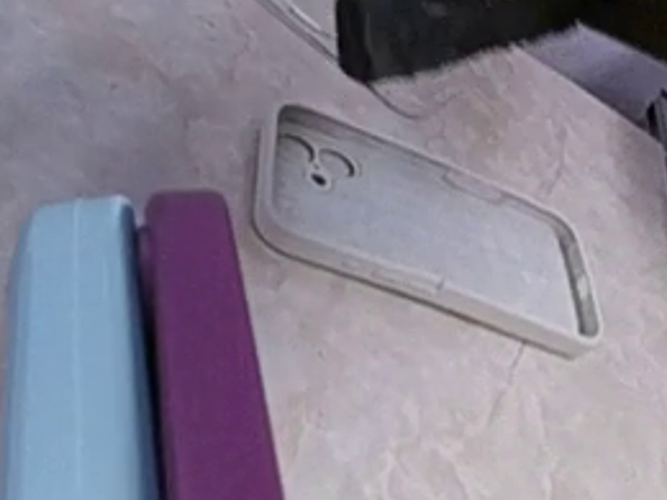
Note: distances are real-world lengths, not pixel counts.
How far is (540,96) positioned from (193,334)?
46.1 centimetres

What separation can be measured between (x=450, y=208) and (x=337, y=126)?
0.058m

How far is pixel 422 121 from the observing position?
420 millimetres

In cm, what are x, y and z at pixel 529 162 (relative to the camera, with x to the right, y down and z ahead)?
(9.8, -4.2, 44.6)

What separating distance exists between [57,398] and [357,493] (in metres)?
0.199

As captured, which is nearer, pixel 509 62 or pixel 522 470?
pixel 522 470

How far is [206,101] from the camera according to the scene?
1.148 ft

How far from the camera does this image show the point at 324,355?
0.289 meters

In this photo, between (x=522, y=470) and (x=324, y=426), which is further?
(x=522, y=470)

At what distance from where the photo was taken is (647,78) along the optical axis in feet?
2.012

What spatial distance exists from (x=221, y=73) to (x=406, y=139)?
0.089 metres

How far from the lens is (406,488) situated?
0.269 meters

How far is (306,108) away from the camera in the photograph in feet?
1.198

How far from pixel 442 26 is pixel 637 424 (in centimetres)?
25.8

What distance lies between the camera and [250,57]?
1.269 ft

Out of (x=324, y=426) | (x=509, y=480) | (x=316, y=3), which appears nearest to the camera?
(x=324, y=426)

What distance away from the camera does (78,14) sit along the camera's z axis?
351mm

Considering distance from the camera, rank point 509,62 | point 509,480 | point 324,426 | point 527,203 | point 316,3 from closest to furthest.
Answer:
1. point 324,426
2. point 509,480
3. point 527,203
4. point 316,3
5. point 509,62

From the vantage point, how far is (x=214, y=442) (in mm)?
71

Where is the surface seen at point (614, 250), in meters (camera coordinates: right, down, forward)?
(0.138, 0.001, 0.433)

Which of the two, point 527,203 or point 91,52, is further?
point 527,203

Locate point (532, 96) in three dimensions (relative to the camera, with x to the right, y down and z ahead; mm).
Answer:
(114, -85, 503)

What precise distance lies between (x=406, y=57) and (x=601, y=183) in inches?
14.49
